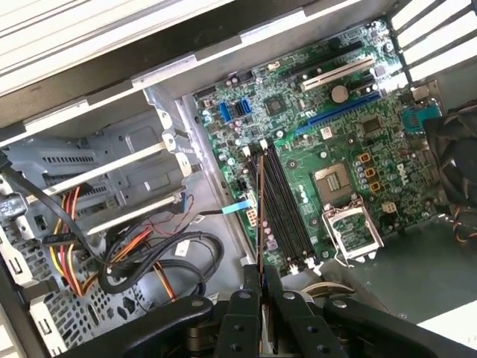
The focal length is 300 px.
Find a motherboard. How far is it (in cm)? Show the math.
Position in the image: (352, 178)
Edge pixels: (232, 193), (440, 113)
Size in the image = √((440 − 232)² + (193 − 113)²) = 223 px
Actual size ≈ 24.4 cm
Distance = focal length × actual size ÷ size in the image = 300 × 24.4 ÷ 223 = 32.8 cm
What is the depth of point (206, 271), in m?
0.37
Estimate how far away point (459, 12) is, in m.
0.25
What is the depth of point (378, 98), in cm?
34.2
